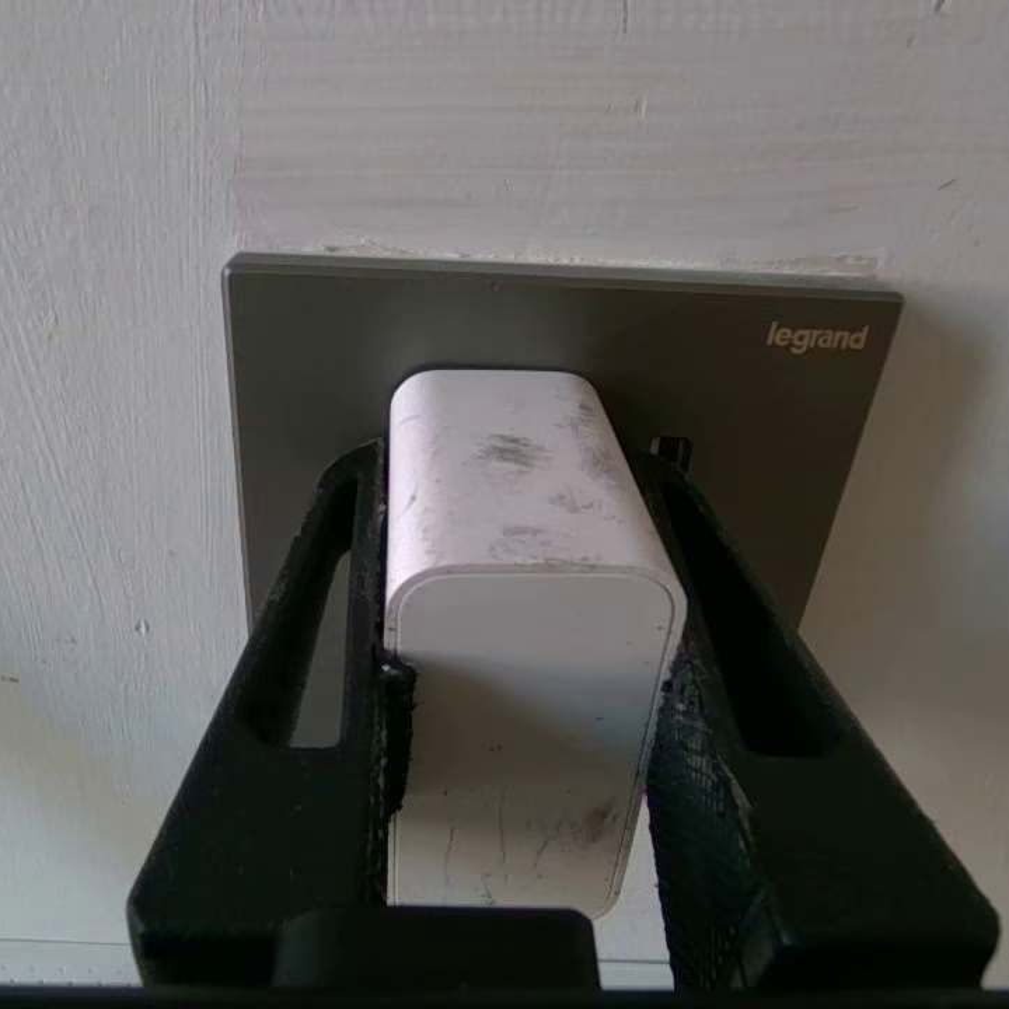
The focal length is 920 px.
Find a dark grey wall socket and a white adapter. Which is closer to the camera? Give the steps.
Dark grey wall socket: at (726, 359), depth ~ 12.3 cm
White adapter: at (533, 586), depth ~ 8.8 cm
Compare the depths: 8.8 < 12.3
Closer to the camera: white adapter
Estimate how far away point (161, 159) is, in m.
0.117
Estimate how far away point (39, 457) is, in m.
0.139
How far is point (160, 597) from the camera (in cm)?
15.3
